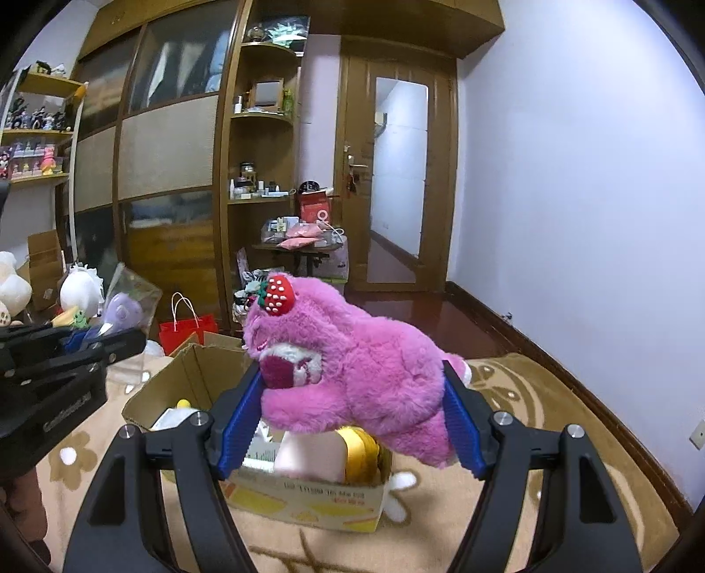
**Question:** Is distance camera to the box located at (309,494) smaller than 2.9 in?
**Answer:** no

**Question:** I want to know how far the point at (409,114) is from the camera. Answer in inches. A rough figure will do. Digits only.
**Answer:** 65

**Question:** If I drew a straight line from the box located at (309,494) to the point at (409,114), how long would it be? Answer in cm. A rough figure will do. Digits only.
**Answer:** 213

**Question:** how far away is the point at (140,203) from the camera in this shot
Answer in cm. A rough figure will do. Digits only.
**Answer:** 114

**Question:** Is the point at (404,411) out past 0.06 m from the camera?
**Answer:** yes

